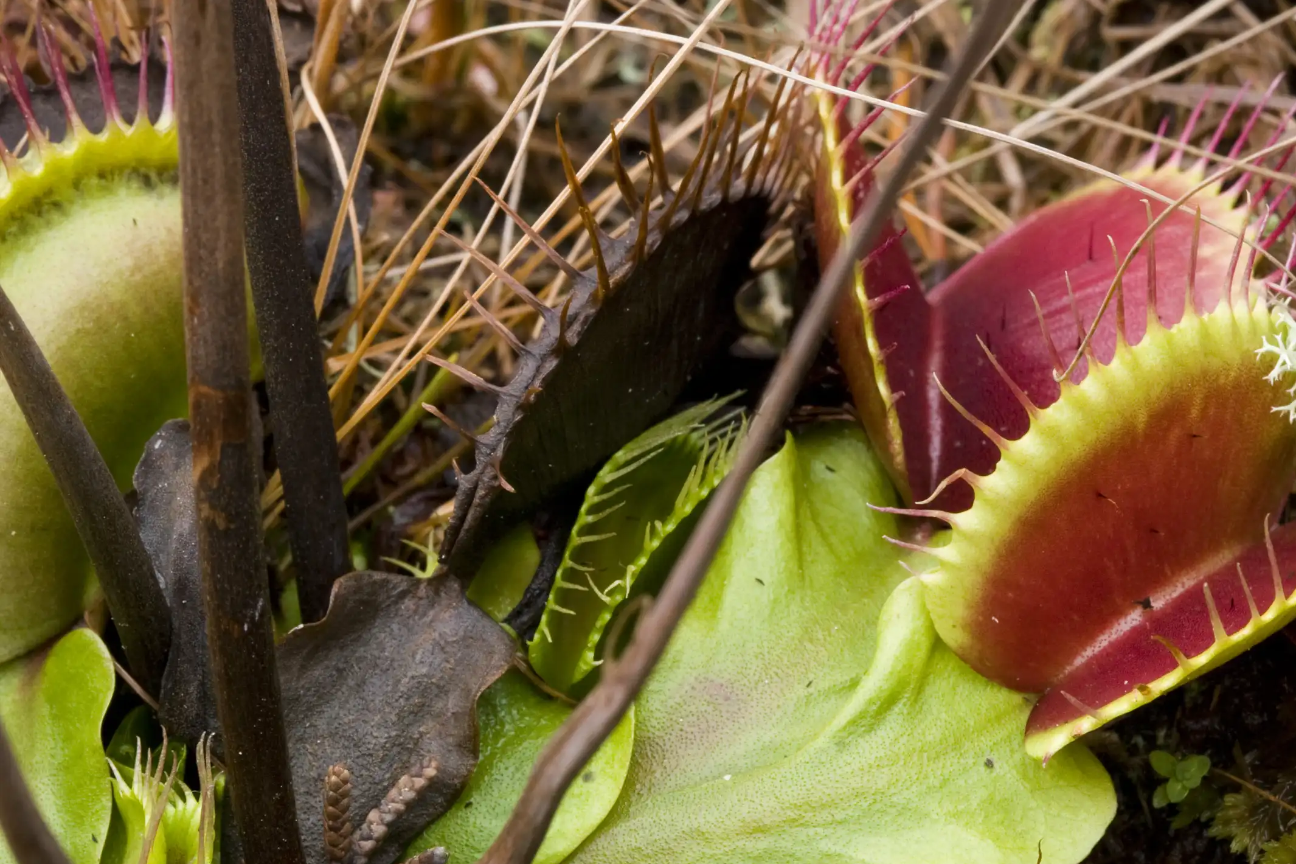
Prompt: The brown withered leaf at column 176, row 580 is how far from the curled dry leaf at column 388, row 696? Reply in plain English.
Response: It comes to 11 mm.

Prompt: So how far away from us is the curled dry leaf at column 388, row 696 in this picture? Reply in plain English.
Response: The depth is 88 mm.

